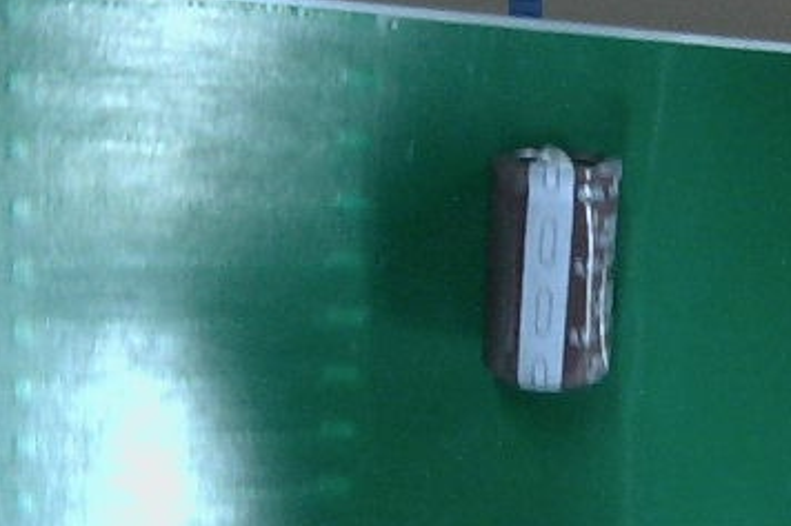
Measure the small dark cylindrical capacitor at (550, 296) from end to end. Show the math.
Physical size ~ 5.5 cm
Opposite edges: (545, 390), (558, 148)
Size in pixels = sqrt((558 - 545)**2 + (390 - 148)**2) = 242 px
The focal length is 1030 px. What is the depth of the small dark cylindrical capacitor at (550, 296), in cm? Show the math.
Depth = focal length * physical size / size in pixels = 1030 * 5.5 / 242 = 23.4 cm
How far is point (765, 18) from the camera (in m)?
0.329
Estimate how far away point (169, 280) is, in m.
0.237
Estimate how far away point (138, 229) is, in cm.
23.4
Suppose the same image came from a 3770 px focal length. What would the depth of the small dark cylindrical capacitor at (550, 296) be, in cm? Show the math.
Depth = focal length * physical size / size in pixels = 3770 * 5.5 / 242 = 85.7 cm
